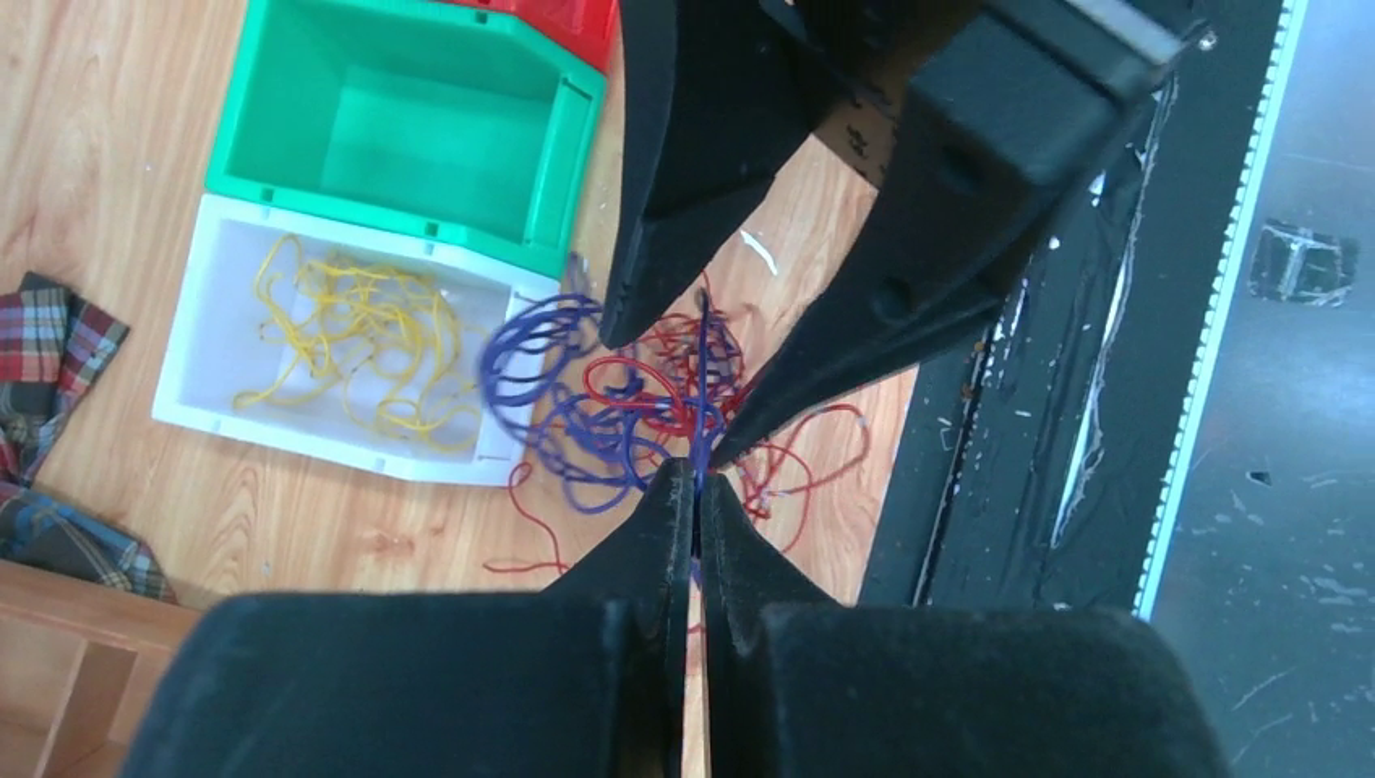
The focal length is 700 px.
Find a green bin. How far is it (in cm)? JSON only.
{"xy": [407, 122], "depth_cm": 43.4}
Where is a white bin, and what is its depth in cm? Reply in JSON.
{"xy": [221, 363], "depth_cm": 38.1}
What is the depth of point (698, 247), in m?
0.183
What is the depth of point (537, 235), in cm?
38.6
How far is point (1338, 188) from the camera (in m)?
0.412
